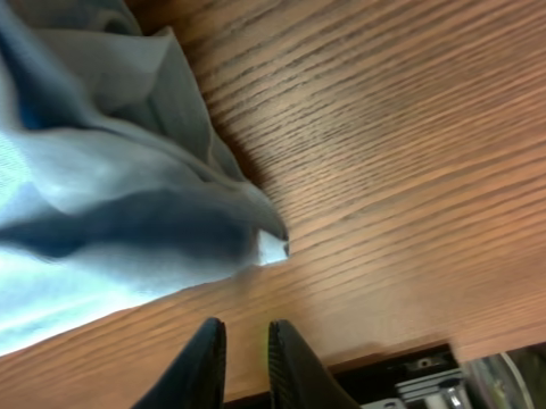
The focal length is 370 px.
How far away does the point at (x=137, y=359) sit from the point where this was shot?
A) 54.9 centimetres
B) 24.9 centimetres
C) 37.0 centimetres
B
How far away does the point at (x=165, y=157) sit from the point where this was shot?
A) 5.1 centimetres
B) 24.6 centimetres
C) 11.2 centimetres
C
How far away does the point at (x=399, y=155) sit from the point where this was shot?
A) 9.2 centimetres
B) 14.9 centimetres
B
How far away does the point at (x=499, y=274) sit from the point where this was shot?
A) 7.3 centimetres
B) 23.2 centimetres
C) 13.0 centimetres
B
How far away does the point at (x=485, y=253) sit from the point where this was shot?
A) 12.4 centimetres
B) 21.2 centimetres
B
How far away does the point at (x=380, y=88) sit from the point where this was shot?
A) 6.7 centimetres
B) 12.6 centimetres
B
